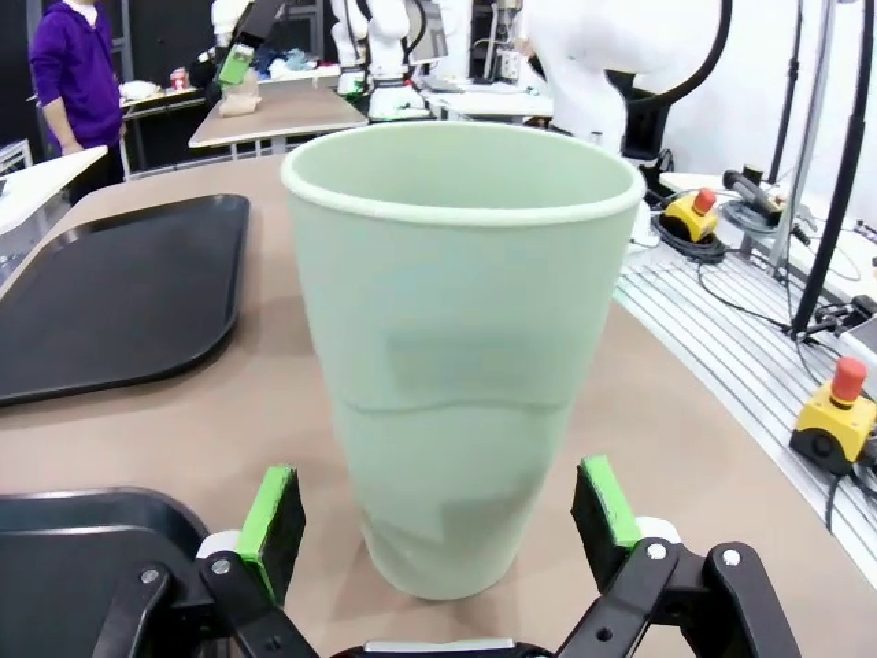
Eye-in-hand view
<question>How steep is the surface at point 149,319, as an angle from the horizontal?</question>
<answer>roughly 1 deg</answer>
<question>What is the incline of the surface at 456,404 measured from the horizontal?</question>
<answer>roughly 85 deg</answer>
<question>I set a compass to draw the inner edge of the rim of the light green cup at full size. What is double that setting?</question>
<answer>roughly 7.9 centimeters</answer>
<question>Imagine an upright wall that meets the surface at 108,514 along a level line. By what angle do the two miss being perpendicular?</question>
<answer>roughly 42 deg</answer>
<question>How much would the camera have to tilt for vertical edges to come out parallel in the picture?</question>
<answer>roughly 34 deg</answer>
